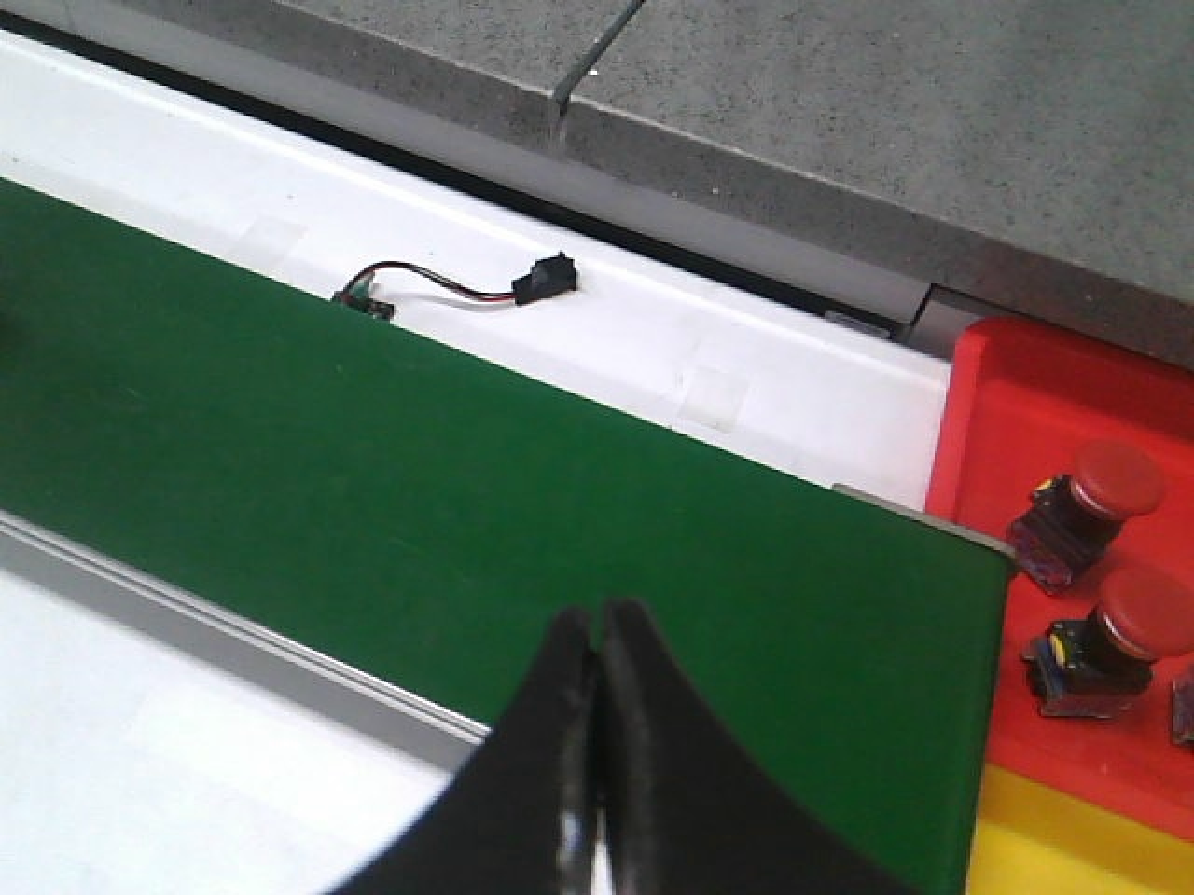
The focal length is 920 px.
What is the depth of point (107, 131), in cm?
59.1
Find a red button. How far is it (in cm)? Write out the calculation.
Pixel: (1116, 476)
Opposite edges: (1073, 480), (1163, 480)
Size in the image = 1163 - 1073 = 90 px
Real size ≈ 3.7 cm
Depth = focal length * real size / size in the image = 920 * 3.7 / 90 = 37.8 cm
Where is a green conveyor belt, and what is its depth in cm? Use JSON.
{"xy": [392, 498], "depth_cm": 36.5}
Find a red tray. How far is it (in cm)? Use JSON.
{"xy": [1038, 390], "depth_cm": 51.4}
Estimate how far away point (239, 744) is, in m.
0.371
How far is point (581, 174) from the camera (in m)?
0.549
